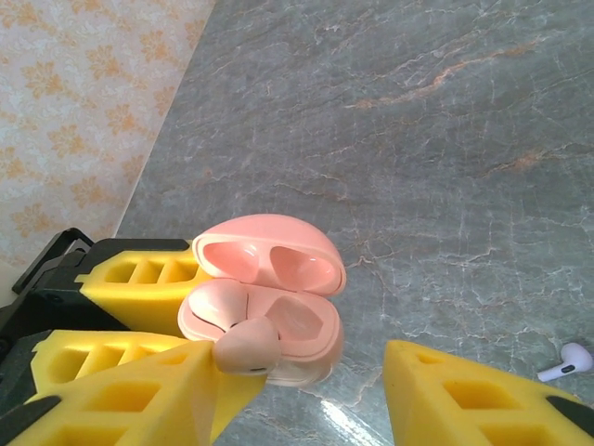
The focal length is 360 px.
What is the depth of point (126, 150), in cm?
66.8
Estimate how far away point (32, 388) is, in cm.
10.3
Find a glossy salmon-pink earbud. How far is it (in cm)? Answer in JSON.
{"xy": [219, 301], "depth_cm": 9.9}
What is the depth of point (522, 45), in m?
0.297
